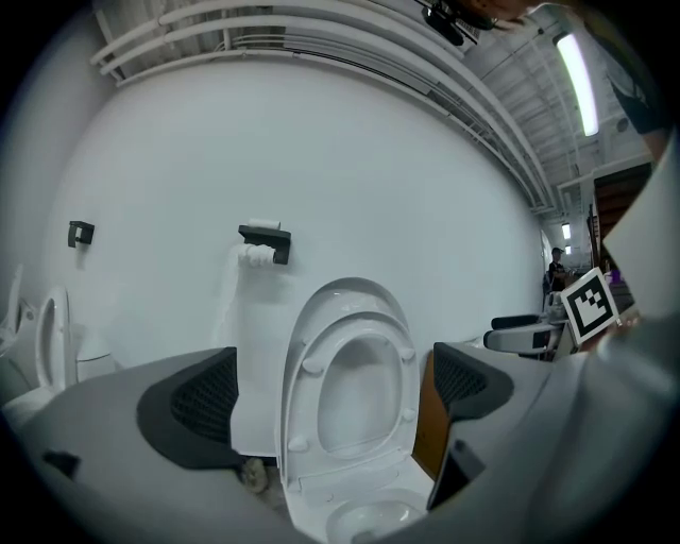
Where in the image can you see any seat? (355,395)
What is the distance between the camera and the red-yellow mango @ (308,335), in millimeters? No red-yellow mango in view, so I can't say.
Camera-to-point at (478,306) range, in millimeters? 881 mm.
